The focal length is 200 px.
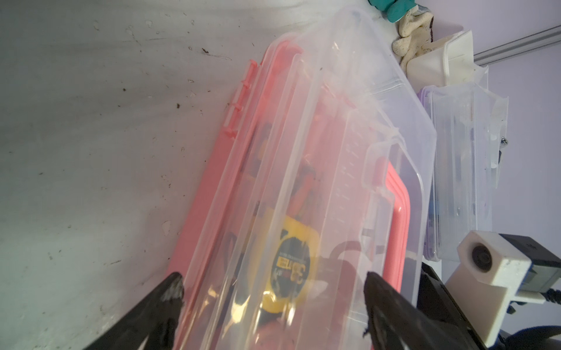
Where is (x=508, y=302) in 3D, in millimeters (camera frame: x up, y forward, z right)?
(-102, 164, 194)

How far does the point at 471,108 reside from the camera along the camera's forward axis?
30.6cm

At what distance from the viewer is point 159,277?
0.155 meters

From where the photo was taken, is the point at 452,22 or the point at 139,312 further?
the point at 452,22

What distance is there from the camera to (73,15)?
127 millimetres

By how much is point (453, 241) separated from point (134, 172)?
43.3 cm

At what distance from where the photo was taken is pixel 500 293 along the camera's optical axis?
6.52 inches

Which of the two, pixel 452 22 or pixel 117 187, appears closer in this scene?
pixel 117 187

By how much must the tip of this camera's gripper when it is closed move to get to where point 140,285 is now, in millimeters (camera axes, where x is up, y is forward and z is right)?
(-29, 52, -103)

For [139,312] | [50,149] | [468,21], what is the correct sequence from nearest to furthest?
[139,312], [50,149], [468,21]

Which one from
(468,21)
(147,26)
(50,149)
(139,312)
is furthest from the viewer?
(468,21)

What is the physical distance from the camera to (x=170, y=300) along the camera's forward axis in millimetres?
83

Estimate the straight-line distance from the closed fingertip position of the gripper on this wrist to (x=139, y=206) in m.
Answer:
0.119

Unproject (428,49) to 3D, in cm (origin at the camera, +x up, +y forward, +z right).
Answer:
(26.6, 45.1, 34.9)

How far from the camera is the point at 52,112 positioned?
121 millimetres

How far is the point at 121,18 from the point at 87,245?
0.152 metres

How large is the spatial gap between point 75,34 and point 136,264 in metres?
0.153

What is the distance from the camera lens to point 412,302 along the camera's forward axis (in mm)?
210

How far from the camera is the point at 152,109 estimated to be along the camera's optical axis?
153 mm

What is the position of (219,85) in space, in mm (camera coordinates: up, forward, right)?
(77, 184, -54)

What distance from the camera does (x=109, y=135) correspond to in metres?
0.138

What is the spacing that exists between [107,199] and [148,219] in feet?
0.095

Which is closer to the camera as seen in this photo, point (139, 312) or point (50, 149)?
point (139, 312)

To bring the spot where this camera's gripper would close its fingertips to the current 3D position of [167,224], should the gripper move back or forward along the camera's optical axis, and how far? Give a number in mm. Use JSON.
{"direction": "forward", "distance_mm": 63}

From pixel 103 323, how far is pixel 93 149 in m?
0.112

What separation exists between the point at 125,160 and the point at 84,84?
5.1cm

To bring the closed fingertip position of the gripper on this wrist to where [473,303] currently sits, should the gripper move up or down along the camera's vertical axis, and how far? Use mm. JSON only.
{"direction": "down", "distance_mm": 63}
